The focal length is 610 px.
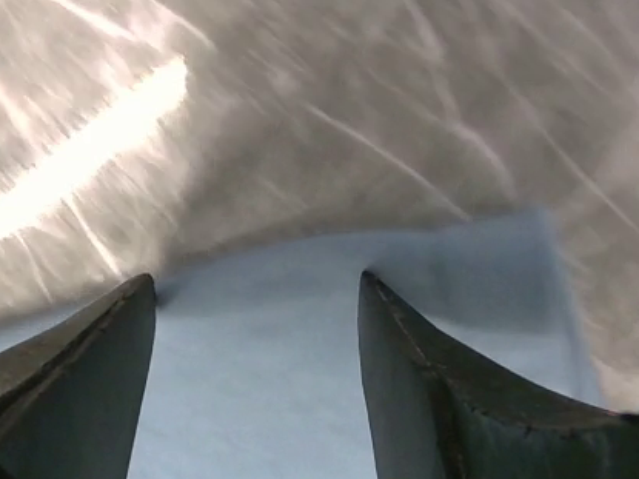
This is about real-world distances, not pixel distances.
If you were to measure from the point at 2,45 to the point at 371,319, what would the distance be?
0.103m

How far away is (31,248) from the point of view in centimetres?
15.4

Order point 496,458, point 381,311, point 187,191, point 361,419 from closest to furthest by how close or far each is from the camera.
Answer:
point 496,458, point 381,311, point 187,191, point 361,419

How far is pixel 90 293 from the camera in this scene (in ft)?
0.525

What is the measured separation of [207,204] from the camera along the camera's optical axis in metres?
0.147

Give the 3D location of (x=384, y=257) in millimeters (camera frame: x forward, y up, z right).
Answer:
(152, -4, 16)

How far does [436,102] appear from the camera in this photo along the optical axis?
13.4cm

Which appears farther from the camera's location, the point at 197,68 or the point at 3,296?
the point at 3,296

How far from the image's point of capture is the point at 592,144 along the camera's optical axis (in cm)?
13.7

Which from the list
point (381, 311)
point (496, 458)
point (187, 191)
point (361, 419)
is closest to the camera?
point (496, 458)

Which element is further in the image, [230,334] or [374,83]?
[230,334]

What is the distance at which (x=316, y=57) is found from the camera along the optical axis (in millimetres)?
130

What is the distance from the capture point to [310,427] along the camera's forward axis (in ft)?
0.585

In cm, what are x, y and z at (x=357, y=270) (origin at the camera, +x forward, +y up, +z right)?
(15.4, -0.8, 0.9)

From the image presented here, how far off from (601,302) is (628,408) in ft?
0.118

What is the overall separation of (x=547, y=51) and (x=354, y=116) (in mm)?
42

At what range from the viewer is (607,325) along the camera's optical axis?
0.159 meters

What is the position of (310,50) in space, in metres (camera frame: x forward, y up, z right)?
(0.129, 0.041, -0.002)

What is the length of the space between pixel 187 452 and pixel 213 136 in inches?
4.01

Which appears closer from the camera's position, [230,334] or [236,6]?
[236,6]

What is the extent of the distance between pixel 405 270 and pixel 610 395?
2.66 inches

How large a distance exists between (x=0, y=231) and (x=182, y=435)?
80 millimetres

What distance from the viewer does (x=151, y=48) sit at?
0.130 meters
